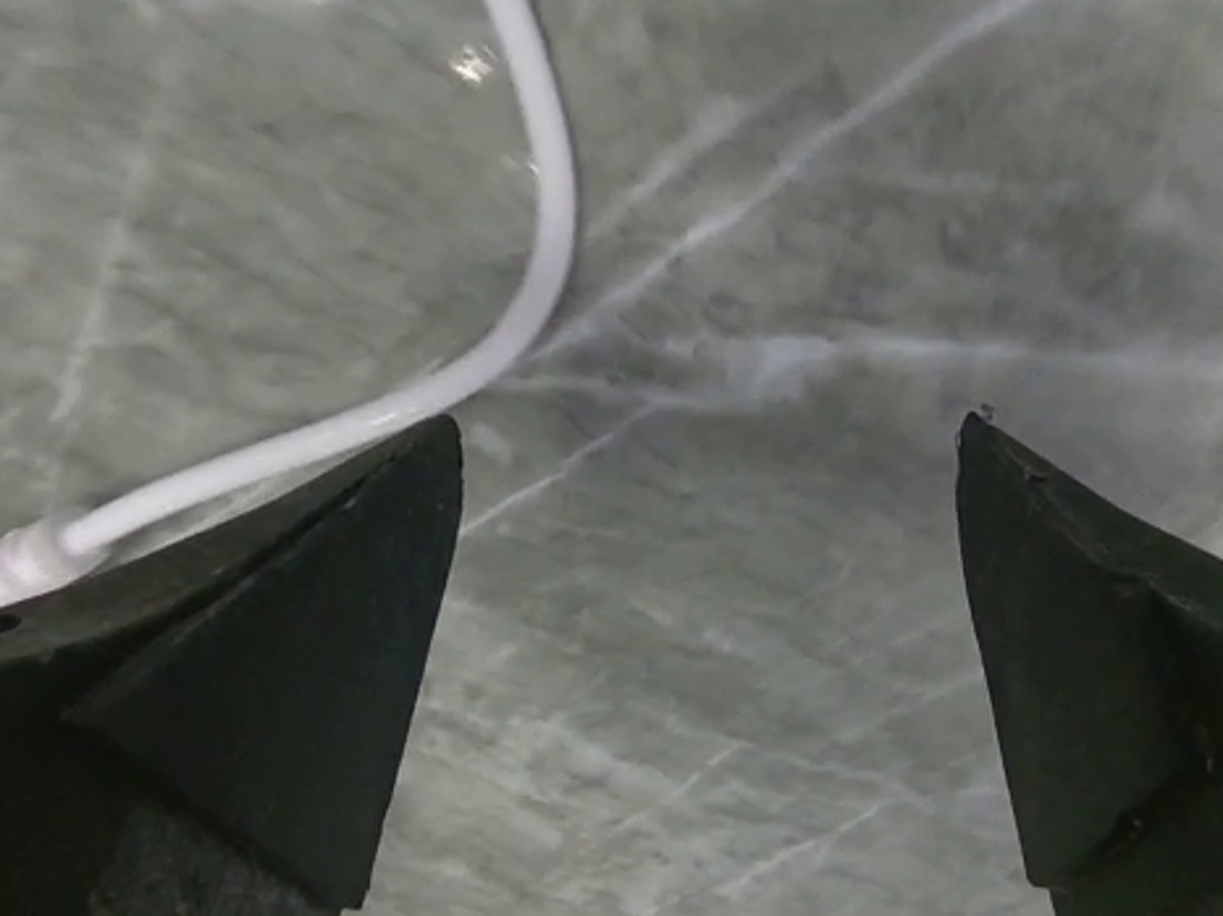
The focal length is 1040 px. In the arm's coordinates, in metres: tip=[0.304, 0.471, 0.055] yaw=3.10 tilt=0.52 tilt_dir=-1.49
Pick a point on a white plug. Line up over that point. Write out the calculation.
White plug: at (27, 565)
Spot straight below the gripper: (723, 356)
Gap right in the image ≈ -0.124 m
Gap up in the image ≈ -0.036 m
Image right, in the arm's axes = (cos(yaw), sin(yaw)) = (cos(3.10), sin(3.10)) = (-0.999, 0.042)
Image up, in the arm's axes = (-sin(yaw), cos(yaw)) = (-0.042, -0.999)
Move = gap right × image right + gap up × image up = -0.124 × (-0.999, 0.042) + (-0.036) × (-0.042, -0.999) = (0.125, 0.031) m
New position = tip + move = (0.304, 0.471) + (0.125, 0.031) = (0.429, 0.502) m
Distance to move = √(0.125² + 0.031²) = 0.129 m
Already lined up (within 0.02 m)? 0.129 ≥ 0.02, so no
